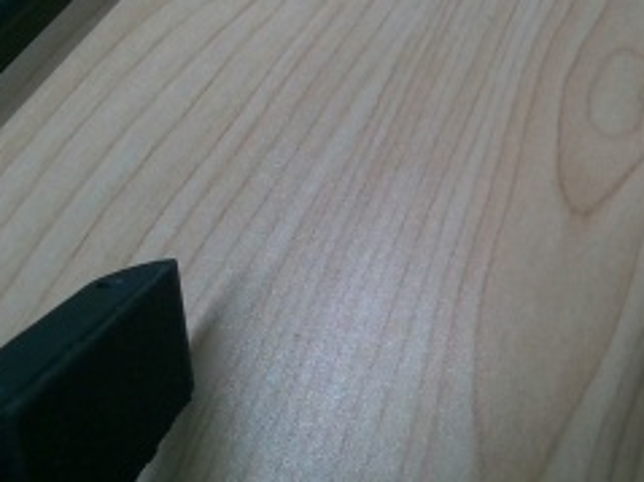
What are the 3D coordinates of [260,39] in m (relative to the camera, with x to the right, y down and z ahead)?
(-0.017, -0.057, 0.169)

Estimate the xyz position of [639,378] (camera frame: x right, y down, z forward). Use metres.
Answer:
(0.068, 0.029, 0.116)

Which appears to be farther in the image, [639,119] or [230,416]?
[639,119]

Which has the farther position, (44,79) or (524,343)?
(44,79)

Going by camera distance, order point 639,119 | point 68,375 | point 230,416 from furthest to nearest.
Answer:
point 639,119 → point 230,416 → point 68,375

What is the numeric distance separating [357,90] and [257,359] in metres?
0.08

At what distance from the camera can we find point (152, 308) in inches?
3.45

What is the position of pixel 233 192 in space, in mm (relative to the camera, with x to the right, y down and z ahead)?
(-21, -12, 148)

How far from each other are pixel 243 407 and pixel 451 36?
115 mm

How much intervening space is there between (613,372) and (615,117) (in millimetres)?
68

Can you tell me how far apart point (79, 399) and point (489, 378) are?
8.1 cm

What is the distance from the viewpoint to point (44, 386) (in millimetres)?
66

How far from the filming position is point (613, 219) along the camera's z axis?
13.2 cm

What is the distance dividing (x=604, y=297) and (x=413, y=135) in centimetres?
6.2

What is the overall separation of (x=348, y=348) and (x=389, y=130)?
58 mm

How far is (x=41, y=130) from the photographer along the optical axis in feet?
0.54

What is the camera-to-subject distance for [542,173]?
0.14m

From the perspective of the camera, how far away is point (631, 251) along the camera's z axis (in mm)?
128

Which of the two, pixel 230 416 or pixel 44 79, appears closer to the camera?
pixel 230 416

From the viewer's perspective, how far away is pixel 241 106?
16.0cm

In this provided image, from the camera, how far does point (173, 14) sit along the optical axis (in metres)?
0.18

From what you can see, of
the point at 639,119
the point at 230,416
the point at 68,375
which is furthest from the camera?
the point at 639,119

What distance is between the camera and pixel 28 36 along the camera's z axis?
0.18m
